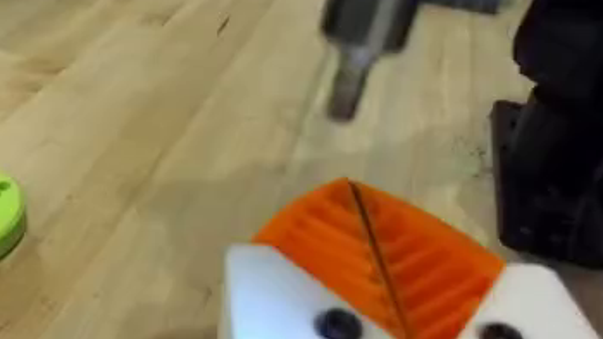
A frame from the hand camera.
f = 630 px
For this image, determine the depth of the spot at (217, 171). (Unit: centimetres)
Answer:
around 46.8 cm
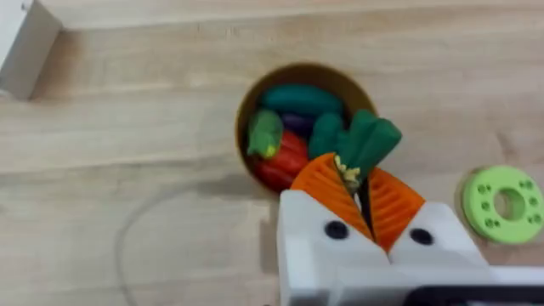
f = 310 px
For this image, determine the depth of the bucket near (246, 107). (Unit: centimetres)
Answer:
around 30.6 cm
